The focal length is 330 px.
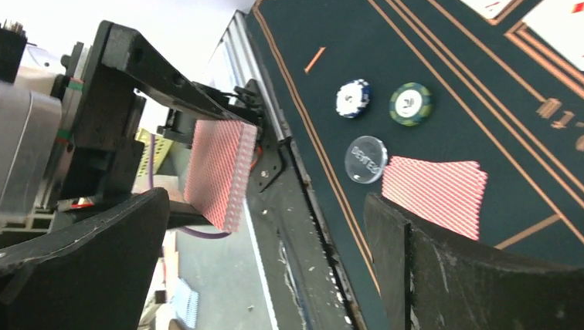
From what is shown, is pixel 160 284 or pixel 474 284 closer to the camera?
pixel 474 284

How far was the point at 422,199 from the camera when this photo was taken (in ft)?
0.970

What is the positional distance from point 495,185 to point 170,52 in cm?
68.0

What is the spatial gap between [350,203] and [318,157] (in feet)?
0.257

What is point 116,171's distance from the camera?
202mm

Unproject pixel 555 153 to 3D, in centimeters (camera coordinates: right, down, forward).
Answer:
(17.6, -0.8, 22.7)

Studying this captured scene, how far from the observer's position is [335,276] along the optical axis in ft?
1.213

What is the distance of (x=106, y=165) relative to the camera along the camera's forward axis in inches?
7.60

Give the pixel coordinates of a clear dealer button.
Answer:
(366, 158)

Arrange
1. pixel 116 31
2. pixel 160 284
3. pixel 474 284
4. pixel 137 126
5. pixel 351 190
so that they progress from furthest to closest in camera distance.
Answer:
pixel 160 284
pixel 351 190
pixel 137 126
pixel 116 31
pixel 474 284

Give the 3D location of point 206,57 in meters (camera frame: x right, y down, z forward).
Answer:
(-0.197, -0.249, 0.750)

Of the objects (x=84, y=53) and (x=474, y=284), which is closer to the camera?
(x=474, y=284)

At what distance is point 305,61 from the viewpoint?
0.463 metres

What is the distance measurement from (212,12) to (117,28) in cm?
58.2

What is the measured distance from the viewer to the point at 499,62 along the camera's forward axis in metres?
0.261

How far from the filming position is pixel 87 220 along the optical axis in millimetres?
101

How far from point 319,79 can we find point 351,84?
74 millimetres

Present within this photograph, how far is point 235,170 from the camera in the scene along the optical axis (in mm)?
185
